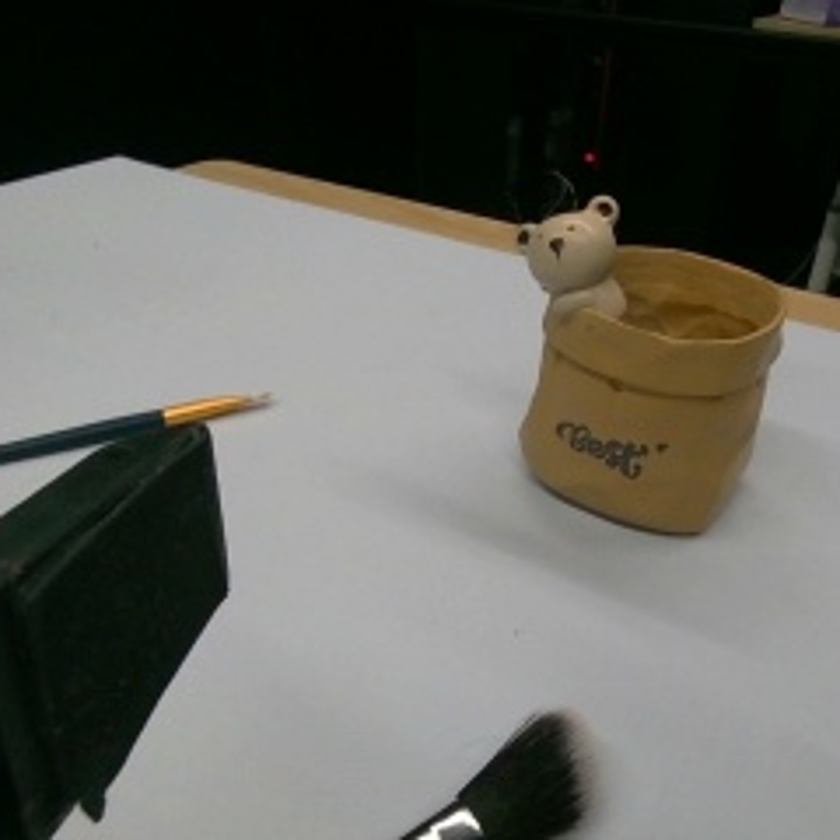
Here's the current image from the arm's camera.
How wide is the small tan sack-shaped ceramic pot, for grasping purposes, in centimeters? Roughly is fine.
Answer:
I'd put it at 7 cm.
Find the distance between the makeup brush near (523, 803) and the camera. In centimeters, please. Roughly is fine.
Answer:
Maybe 17 cm.
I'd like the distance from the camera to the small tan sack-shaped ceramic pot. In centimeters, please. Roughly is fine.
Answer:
I'd estimate 23 cm.
